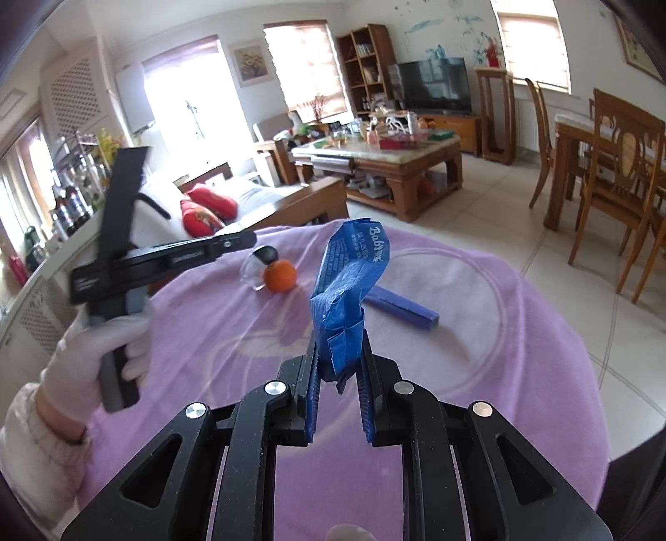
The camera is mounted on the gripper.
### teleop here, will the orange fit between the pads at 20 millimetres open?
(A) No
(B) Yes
A

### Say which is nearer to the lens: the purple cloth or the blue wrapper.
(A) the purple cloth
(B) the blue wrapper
B

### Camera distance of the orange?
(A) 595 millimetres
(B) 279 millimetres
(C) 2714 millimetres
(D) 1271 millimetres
B

